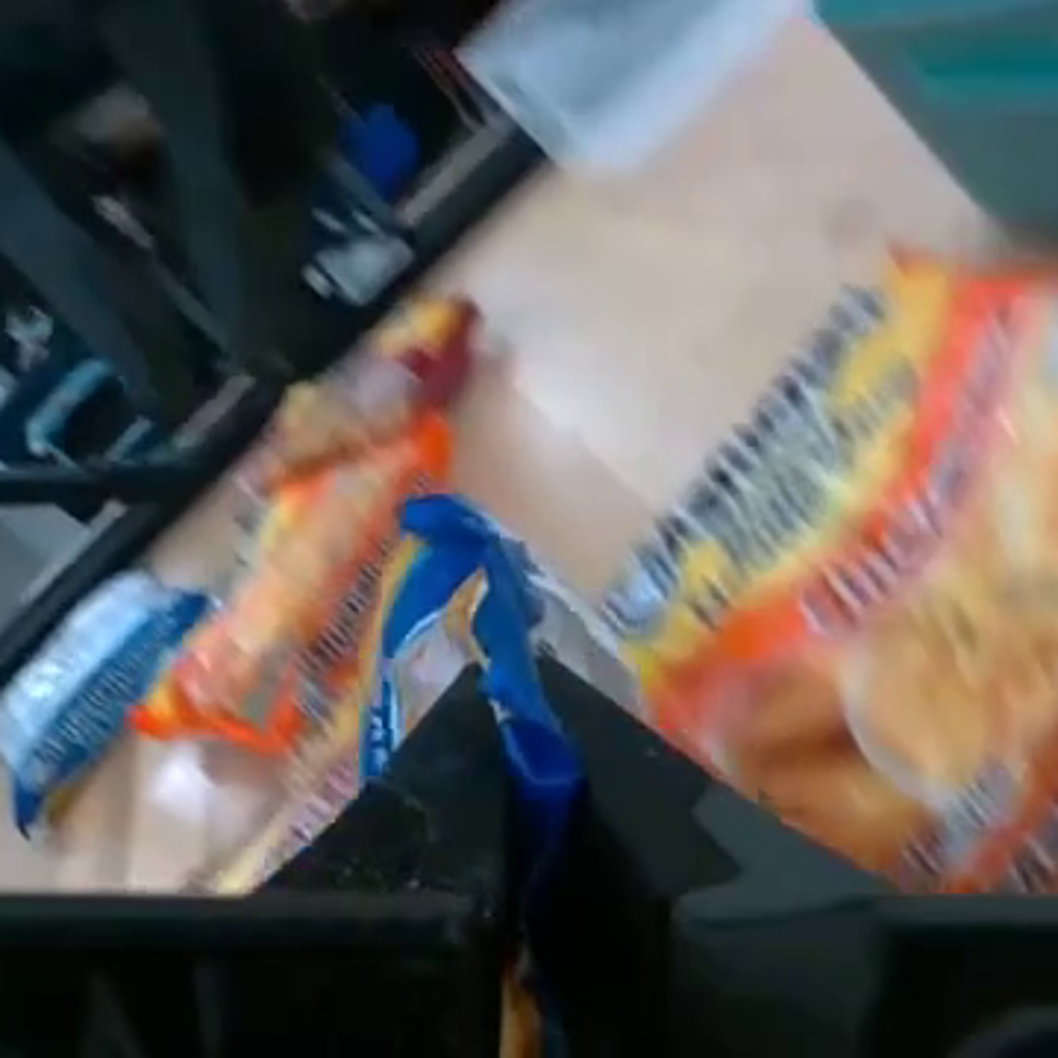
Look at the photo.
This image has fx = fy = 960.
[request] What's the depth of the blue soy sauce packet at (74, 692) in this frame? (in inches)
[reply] 17.7
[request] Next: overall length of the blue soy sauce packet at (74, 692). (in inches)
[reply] 4.4
